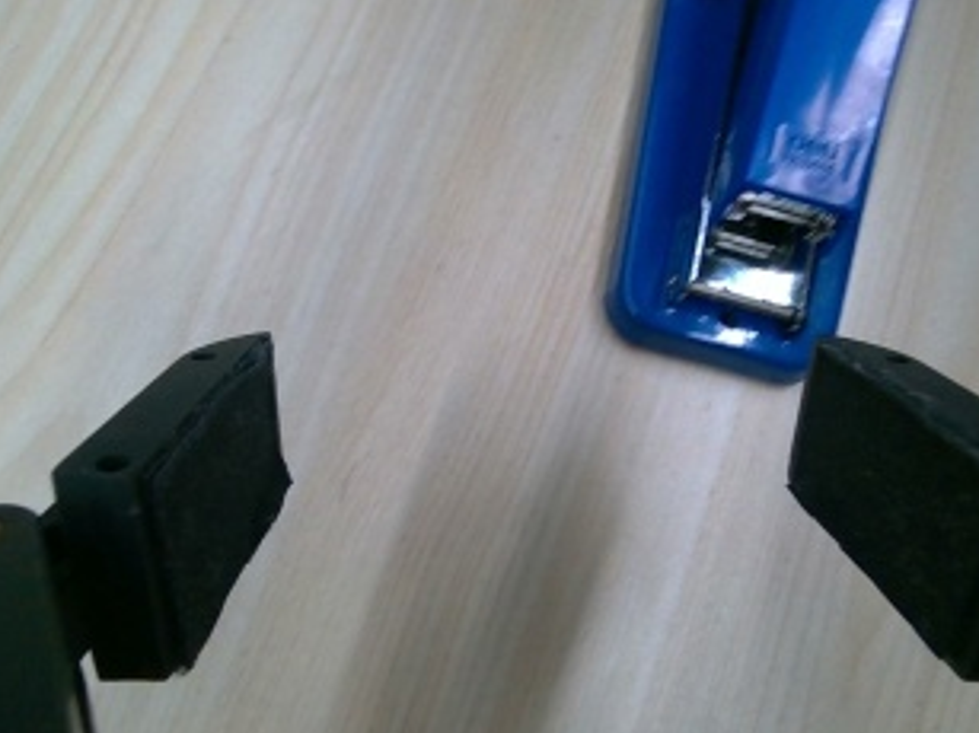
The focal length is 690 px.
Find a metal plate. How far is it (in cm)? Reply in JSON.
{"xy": [766, 170], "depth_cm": 12.8}
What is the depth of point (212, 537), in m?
0.08
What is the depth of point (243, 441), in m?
0.09
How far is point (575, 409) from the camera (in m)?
0.15
